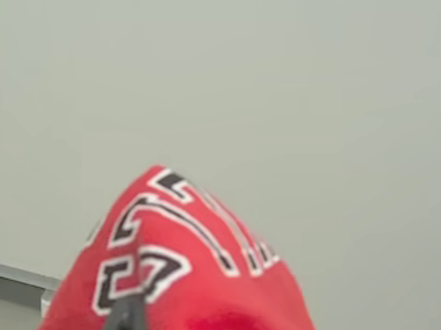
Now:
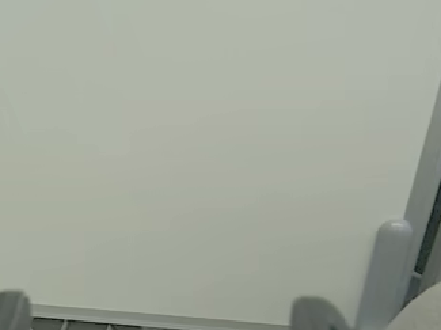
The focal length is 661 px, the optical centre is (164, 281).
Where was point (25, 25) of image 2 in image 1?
[320, 35]
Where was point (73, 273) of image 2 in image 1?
[322, 309]
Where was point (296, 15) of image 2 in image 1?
out of view
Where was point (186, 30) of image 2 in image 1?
out of view
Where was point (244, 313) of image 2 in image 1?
out of view
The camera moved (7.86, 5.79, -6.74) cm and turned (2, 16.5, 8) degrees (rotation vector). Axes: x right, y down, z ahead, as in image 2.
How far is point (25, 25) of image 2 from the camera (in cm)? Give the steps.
Same point in image 1: (320, 35)
Lens distortion: small
With the camera's turn undone = (320, 35) rotated by (-2, -16.5, -8) degrees = (94, 60)
Parallax in x = 94 - 25 = 69 px
Pixels from centre = 94 - 164 = -70 px
Depth = (focal length × move right - pixels from centre × move ahead) / parallax = (661 × 7.86 - (-70) × (-6.74)) / 69 = (5195.46 - 471.8) / 69 = 4723.66 / 69 = 68.5 cm
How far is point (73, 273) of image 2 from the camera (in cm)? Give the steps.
Same point in image 1: (322, 309)
Lens distortion: small
With the camera's turn undone = (322, 309) rotated by (-2, -16.5, -8) degrees = (133, 323)
Parallax in x = 133 - 73 = 60 px
Pixels from centre = 133 - 164 = -31 px
Depth = (focal length × move right - pixels from centre × move ahead) / parallax = (661 × 7.86 - (-31) × (-6.74)) / 60 = (5195.46 - 208.94) / 60 = 4986.52 / 60 = 83.1 cm
